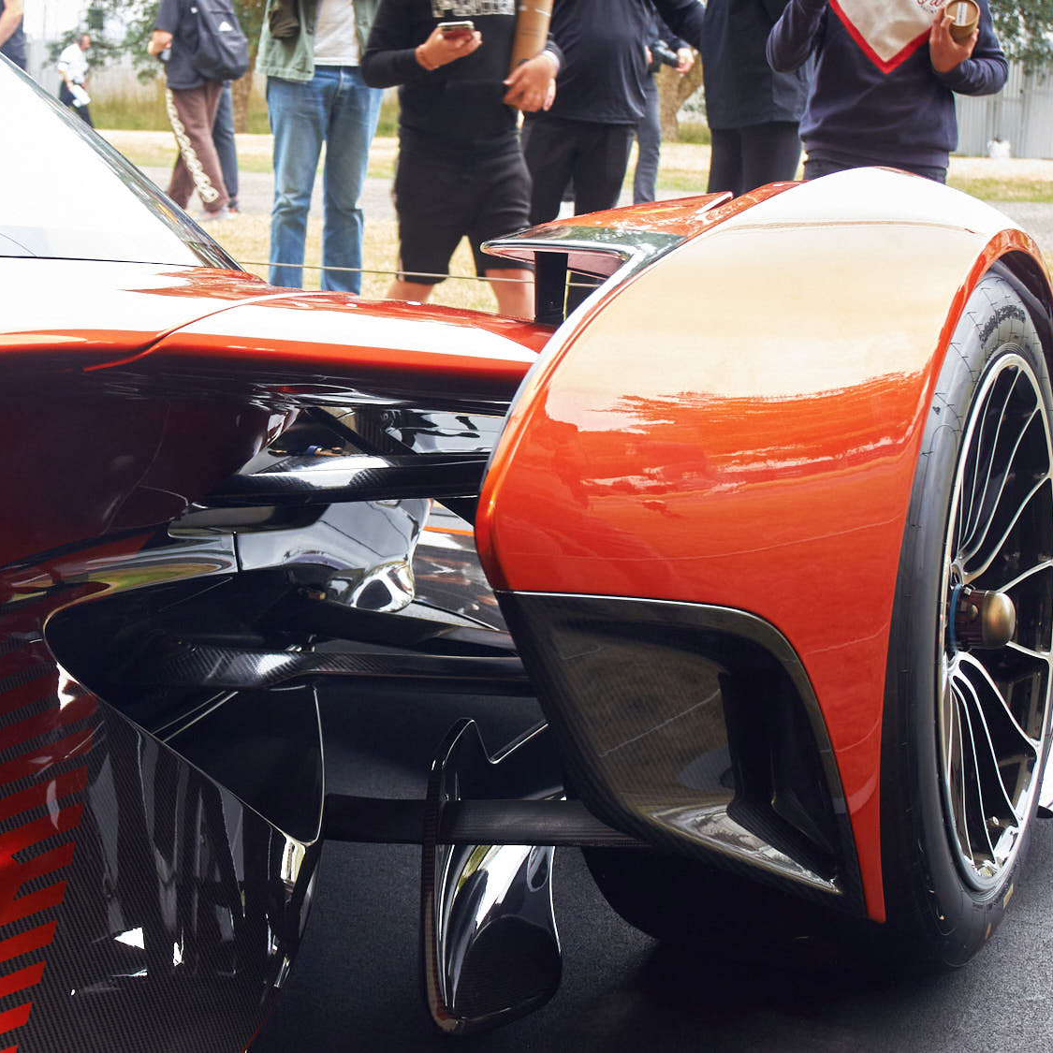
Query: the depth at the wheel arch fairing?
A: 1.10 m B: 1.62 m
Result: B
Query: what length is the black tire
A: 2.91 m B: 0.67 m C: 1.09 m D: 1.78 m
Result: B
